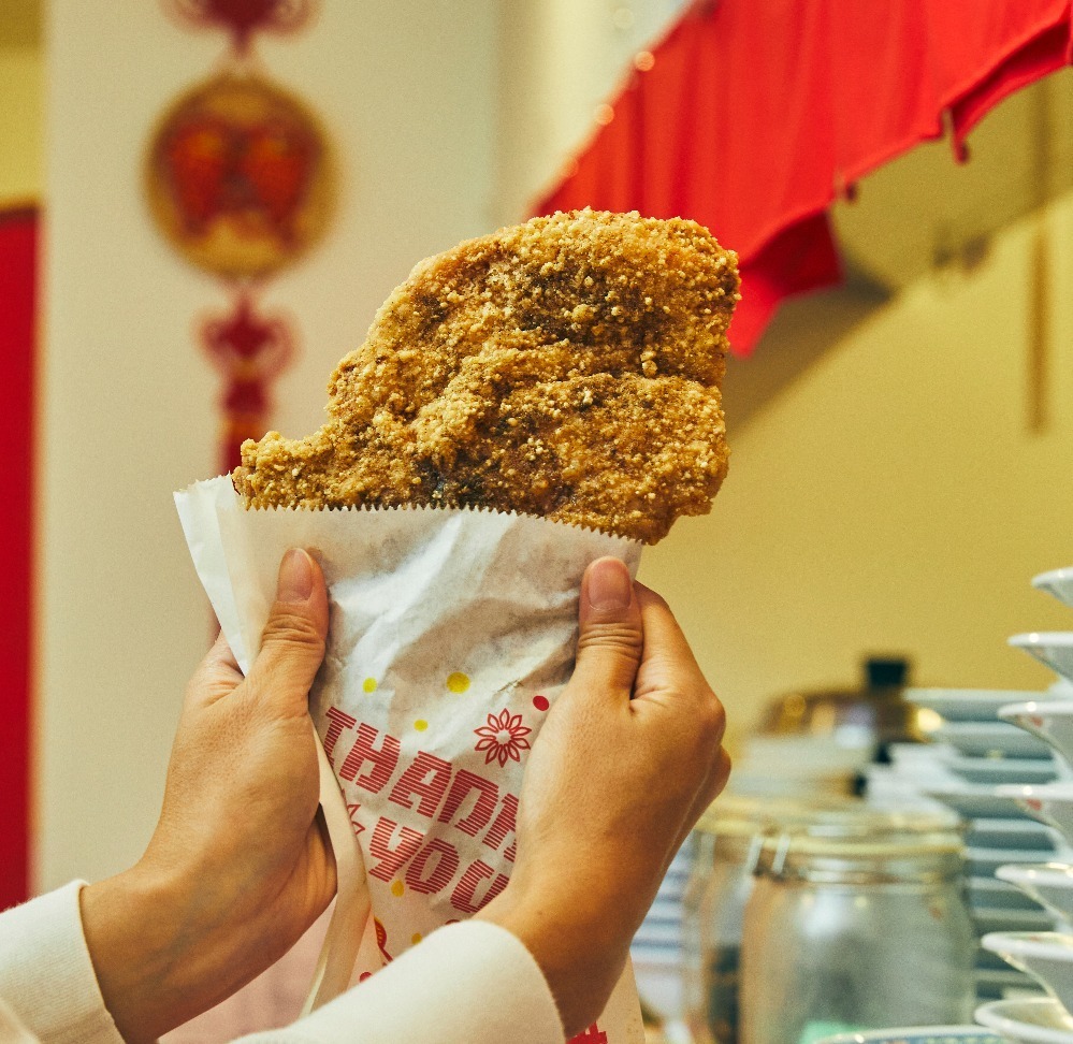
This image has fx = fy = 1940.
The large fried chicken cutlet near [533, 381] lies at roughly 58 cm from the camera.
